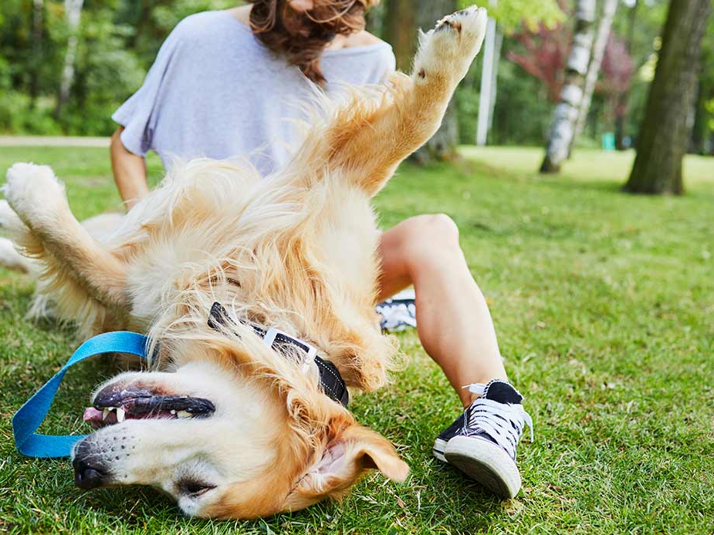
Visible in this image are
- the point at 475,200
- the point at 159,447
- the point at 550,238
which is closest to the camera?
the point at 159,447

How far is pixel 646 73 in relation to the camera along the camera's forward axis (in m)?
40.5

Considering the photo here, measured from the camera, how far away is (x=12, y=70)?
2028 centimetres

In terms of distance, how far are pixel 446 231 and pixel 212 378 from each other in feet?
3.84

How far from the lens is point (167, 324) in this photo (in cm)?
222

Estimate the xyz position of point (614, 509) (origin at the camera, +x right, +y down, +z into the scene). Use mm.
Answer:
(823, 779, 2093)

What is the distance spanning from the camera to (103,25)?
19658 millimetres

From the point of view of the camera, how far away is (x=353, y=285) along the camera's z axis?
7.62 ft

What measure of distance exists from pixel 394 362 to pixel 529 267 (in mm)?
3050

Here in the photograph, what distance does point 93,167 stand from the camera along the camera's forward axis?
32.3ft

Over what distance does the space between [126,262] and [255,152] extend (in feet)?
2.51

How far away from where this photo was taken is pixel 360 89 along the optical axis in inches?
104

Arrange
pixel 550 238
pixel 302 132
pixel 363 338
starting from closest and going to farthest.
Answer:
pixel 363 338 → pixel 302 132 → pixel 550 238

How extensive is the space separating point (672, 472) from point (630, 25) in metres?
41.3

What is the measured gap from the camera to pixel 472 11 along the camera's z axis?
233 cm

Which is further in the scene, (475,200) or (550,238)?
(475,200)

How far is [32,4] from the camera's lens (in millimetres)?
20004

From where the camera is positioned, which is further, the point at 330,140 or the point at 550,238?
the point at 550,238

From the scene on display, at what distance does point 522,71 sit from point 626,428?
143 ft

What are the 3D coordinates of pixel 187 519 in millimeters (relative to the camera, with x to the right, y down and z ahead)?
(-484, 721, 1812)

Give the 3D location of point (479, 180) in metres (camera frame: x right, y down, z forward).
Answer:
(2.11, -1.50, 11.17)

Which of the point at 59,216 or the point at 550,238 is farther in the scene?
the point at 550,238

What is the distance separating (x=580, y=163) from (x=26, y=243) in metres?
17.1
